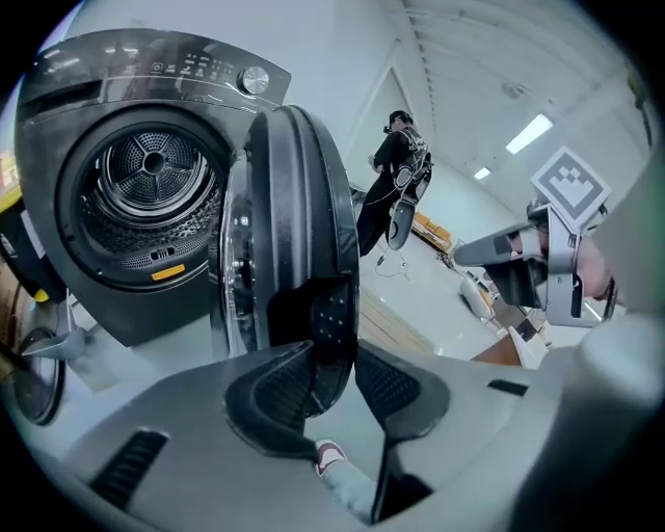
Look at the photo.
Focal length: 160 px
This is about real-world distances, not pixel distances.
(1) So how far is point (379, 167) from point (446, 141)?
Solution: 4.10 metres
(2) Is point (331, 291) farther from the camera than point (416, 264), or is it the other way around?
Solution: point (416, 264)
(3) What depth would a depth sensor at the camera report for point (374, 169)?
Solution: 1.16 metres
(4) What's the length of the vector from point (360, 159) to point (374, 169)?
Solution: 1.24 metres
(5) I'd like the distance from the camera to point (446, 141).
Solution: 2.98 metres
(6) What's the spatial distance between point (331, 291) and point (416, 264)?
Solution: 3.30 metres
